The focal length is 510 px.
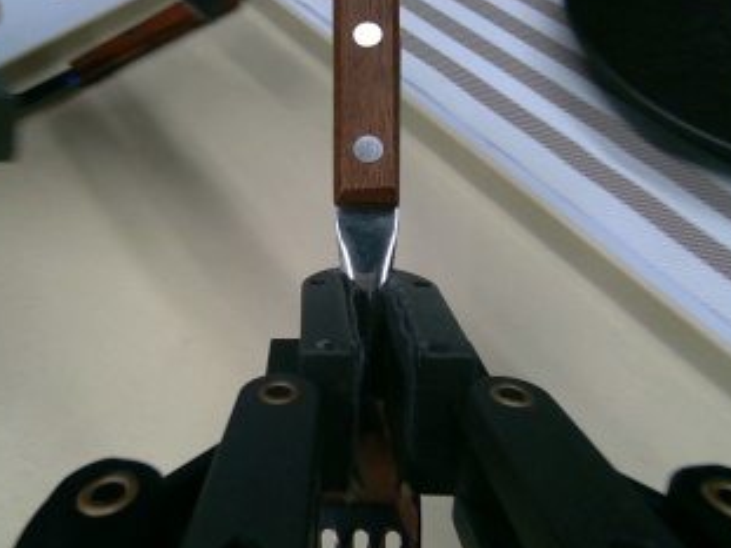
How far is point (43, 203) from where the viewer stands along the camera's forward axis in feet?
0.700

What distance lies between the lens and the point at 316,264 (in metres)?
0.195

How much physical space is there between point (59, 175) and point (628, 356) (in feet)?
0.791

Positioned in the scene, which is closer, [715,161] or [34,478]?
[34,478]

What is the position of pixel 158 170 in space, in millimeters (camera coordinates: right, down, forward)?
(-93, -46, 220)

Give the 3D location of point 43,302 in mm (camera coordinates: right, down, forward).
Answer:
(-128, 11, 191)

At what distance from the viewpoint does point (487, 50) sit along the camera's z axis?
0.251 meters

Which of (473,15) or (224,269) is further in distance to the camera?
(473,15)

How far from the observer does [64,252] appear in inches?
7.91

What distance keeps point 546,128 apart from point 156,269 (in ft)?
0.572

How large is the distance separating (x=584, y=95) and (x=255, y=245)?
16.0 centimetres

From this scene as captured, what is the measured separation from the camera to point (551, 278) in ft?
0.624

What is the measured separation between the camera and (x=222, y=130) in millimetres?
230

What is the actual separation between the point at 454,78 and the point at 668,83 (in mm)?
85

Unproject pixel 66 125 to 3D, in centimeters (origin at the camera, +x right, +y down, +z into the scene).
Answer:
(-14.6, -7.3, 23.5)

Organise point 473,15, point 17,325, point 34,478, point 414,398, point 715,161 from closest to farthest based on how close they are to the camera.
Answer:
point 414,398, point 34,478, point 17,325, point 715,161, point 473,15

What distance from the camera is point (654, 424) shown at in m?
0.167

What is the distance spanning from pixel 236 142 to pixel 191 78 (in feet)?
0.170

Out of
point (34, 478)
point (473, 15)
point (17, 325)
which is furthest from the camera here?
point (473, 15)

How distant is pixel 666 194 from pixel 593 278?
0.055 meters

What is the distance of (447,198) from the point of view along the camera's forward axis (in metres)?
0.208

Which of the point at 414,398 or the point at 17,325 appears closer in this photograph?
the point at 414,398

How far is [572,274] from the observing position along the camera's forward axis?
191 millimetres
